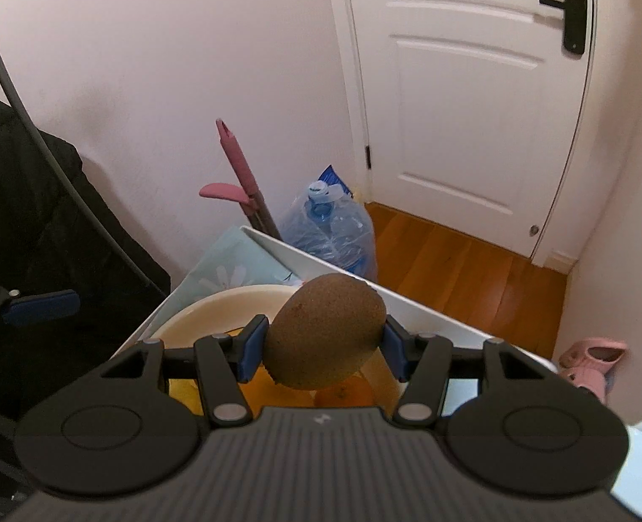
From where the camera stands, is the pink mop handle located at [242, 173] or the white door located at [465, 101] closer?
1. the white door
2. the pink mop handle
2. the pink mop handle
How far into the scene is point [382, 254], counting from the camera?
1. 229.0 cm
2. 124.8 cm
2. 124.8 cm
The bowl located at [216, 308] and point [518, 79]: which is further from the camera?
1. point [518, 79]
2. the bowl located at [216, 308]
1. point [518, 79]
Let me check the distance from the white door located at [465, 101] to the pink mop handle located at [242, 173].
1. 55.0 cm
2. 171.3 cm
3. 80.4 cm
4. 117.3 cm
3. 80.4 cm
Which is more close to camera, point [253, 333] or point [65, 229]?
1. point [253, 333]
2. point [65, 229]
1. point [253, 333]
